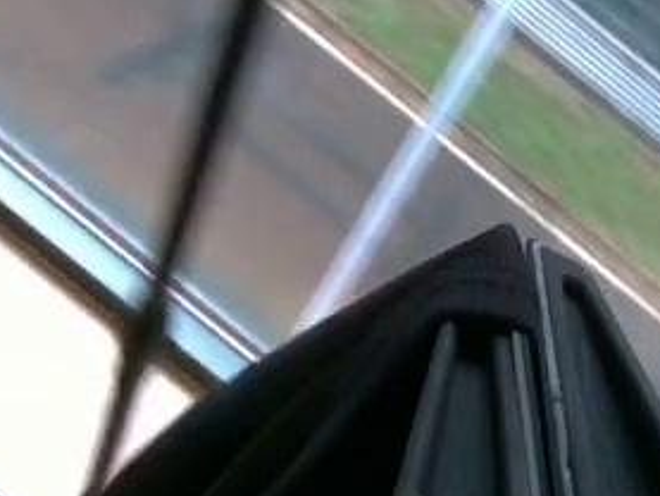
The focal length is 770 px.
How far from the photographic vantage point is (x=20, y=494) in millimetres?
1149

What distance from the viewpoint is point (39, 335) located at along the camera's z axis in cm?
129.7

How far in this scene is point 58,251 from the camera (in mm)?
1388

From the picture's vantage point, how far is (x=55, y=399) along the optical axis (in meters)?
1.245

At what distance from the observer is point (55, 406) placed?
1.237 meters

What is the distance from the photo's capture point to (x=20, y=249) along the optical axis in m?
1.378
